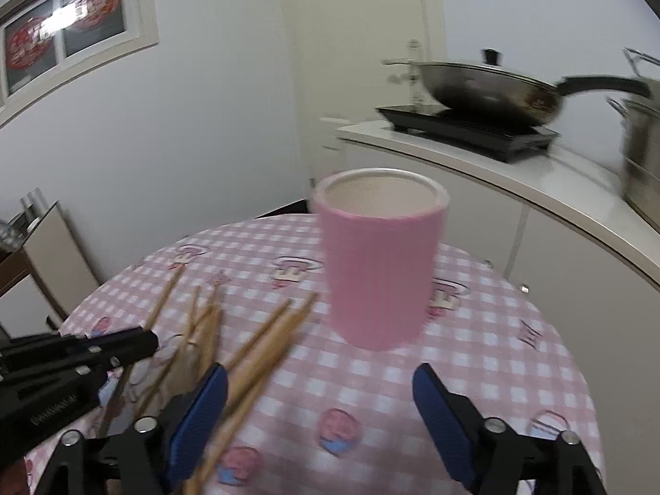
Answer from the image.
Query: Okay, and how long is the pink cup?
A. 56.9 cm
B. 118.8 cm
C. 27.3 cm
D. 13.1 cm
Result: D
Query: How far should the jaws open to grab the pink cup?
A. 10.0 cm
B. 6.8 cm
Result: B
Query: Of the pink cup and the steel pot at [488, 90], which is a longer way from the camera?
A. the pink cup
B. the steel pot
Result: B
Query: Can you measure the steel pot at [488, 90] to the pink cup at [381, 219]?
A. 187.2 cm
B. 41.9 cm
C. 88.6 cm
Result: B
